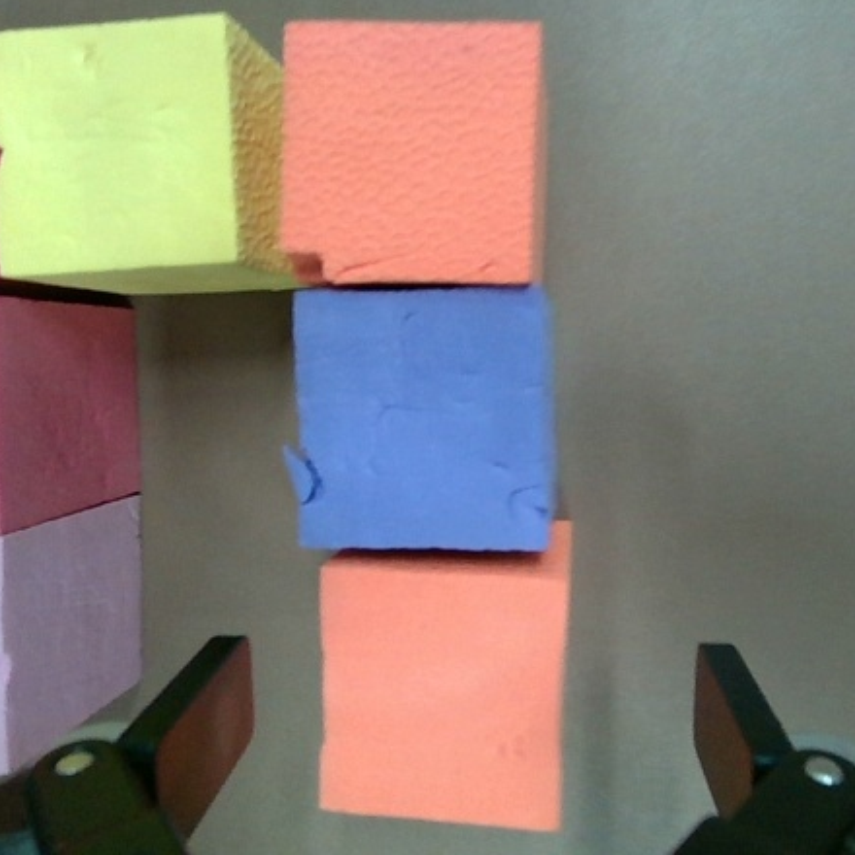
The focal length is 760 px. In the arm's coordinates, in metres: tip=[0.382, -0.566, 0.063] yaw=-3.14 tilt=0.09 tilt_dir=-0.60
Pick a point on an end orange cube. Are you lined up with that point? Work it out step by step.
End orange cube: at (445, 700)
Where the gripper would land: (482, 661)
Gap right in the picture ≈ -0.008 m
Gap up in the picture ≈ -0.009 m
Picture right, in the arm's axes = (cos(yaw), sin(yaw)) = (cos(-3.14), sin(-3.14)) = (-1.000, -0.002)
Picture up, in the arm's axes = (-sin(yaw), cos(yaw)) = (0.002, -1.000)
Move = gap right · picture right + gap up · picture up = -0.008 · (-1.000, -0.002) + (-0.009) · (0.002, -1.000) = (0.008, 0.009) m
Target = tip + move = (0.382, -0.566) + (0.008, 0.009) = (0.390, -0.557) m
Distance to move = √(0.008² + 0.009²) = 0.012 m
Lined up (within 0.02 m)? 0.012 < 0.02, so yes
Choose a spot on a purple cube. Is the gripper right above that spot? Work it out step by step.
Purple cube: at (420, 418)
Where the gripper would land: (482, 661)
Gap right in the picture ≈ -0.013 m
Gap up in the picture ≈ 0.057 m
Picture right, in the arm's axes = (cos(yaw), sin(yaw)) = (cos(-3.14), sin(-3.14)) = (-1.000, -0.002)
Picture up, in the arm's axes = (-sin(yaw), cos(yaw)) = (0.002, -1.000)
Move = gap right · picture right + gap up · picture up = -0.013 · (-1.000, -0.002) + 0.057 · (0.002, -1.000) = (0.013, -0.057) m
Target = tip + move = (0.382, -0.566) + (0.013, -0.057) = (0.395, -0.623) m
Distance to move = √(0.013² + (-0.057)²) = 0.058 m
Lined up (within 0.02 m)? 0.058 ≥ 0.02, so no
